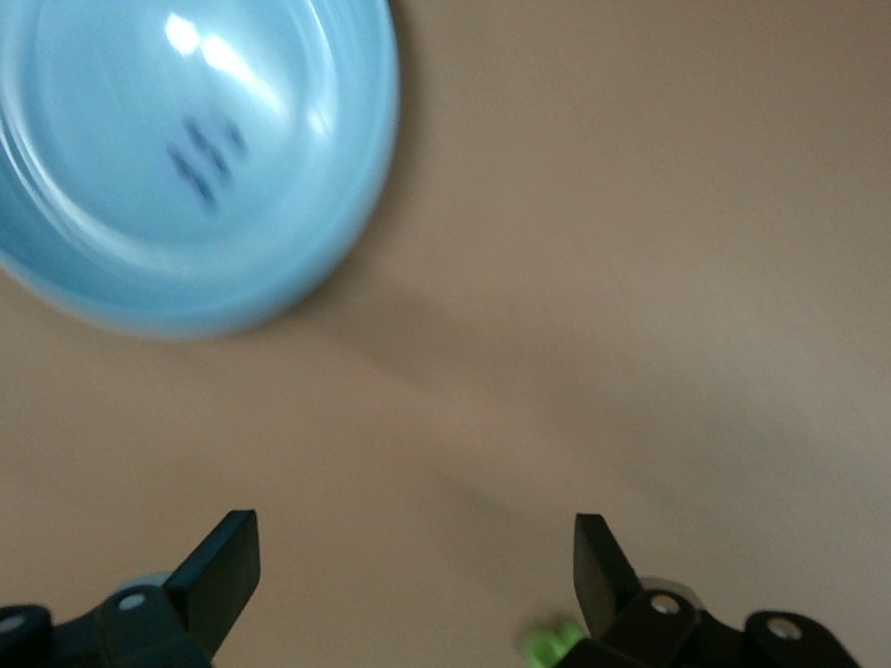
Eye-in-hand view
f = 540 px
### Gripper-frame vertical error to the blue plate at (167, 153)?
Up: 13.6 cm

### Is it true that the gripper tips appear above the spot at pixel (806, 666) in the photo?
Yep

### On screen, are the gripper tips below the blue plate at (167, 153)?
Yep

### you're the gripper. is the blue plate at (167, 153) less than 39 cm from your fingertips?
Yep

